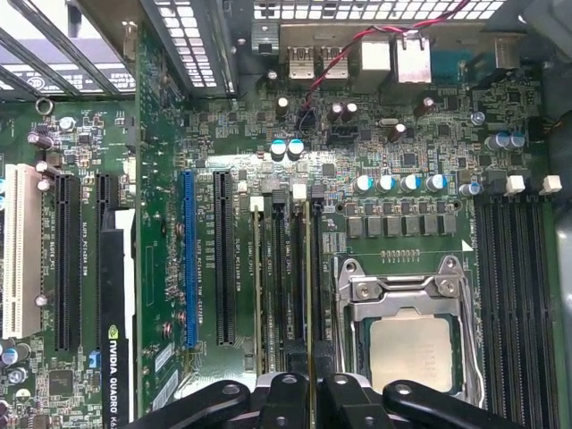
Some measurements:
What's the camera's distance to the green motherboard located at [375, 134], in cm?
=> 19.9 centimetres
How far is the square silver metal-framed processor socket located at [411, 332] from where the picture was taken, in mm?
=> 185 millimetres
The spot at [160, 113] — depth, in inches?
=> 5.6 inches
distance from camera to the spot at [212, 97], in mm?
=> 196 millimetres
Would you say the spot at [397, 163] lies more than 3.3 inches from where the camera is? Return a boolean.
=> true
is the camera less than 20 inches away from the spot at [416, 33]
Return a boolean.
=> true
